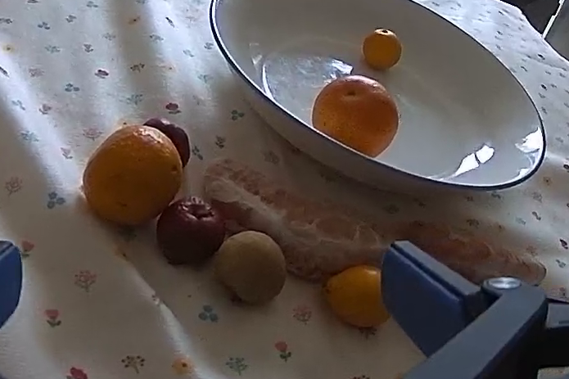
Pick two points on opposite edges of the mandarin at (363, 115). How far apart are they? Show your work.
Actual span ~ 4.4 cm
Edges: (318, 92), (397, 132)
Span in pixels = sqrt((397 - 318)**2 + (132 - 92)**2) = 89 px
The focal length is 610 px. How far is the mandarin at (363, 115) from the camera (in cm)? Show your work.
Depth = focal length * actual span / span in pixels = 610 * 4.4 / 89 = 30.2 cm
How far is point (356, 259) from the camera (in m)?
0.233
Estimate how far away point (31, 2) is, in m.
0.357
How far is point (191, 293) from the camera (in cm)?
22.2
